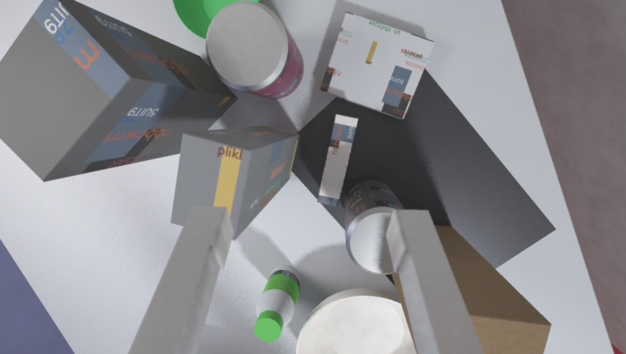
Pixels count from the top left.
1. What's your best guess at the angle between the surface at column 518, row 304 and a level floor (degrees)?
90 degrees
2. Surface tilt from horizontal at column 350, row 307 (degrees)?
0 degrees
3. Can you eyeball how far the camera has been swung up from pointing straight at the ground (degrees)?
13 degrees
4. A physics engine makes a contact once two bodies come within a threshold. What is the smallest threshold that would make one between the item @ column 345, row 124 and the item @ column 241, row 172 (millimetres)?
41 mm
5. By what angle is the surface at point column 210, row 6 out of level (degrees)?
0 degrees
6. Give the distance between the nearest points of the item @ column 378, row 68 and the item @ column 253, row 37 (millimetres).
27 mm
